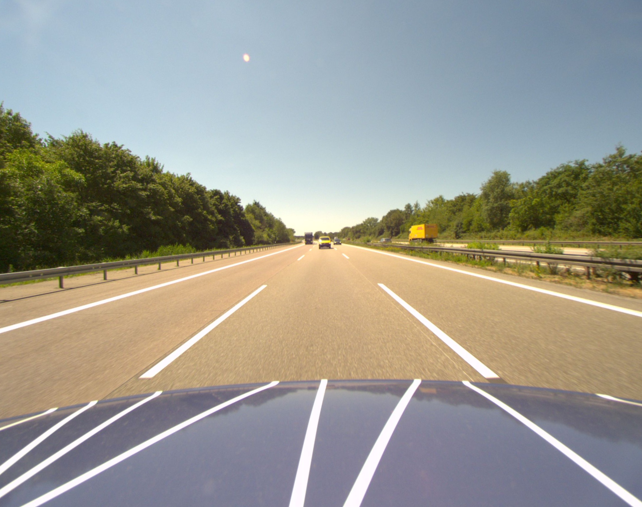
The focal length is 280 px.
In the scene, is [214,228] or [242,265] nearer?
[242,265]

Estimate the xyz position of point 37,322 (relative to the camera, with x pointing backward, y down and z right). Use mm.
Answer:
(-6212, 1515, -6229)

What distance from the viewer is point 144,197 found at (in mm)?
27001

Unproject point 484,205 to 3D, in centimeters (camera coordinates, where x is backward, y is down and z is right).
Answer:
(-5567, -998, 3352)

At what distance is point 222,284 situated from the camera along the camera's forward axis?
35.0ft

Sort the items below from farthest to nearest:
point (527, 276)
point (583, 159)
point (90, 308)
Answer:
point (583, 159)
point (527, 276)
point (90, 308)

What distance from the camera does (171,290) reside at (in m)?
9.73

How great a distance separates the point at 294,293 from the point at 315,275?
3883mm

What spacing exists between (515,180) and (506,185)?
176 centimetres

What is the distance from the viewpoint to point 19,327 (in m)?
5.89

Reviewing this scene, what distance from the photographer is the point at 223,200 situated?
5365cm

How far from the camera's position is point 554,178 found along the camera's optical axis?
3987 cm

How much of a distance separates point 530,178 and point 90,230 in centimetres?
5391

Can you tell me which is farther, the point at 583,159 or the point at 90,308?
the point at 583,159

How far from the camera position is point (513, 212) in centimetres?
4540

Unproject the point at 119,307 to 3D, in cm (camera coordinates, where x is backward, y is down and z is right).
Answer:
(-748, 143, -537)

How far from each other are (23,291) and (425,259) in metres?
20.4

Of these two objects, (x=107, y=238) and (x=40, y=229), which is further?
(x=107, y=238)

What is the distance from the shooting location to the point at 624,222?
1109 inches

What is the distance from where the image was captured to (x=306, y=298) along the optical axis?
7733 mm

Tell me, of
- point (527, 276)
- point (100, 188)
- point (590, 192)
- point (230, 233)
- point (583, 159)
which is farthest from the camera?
point (230, 233)

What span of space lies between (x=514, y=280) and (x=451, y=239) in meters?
51.0

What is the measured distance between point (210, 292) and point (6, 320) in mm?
4479
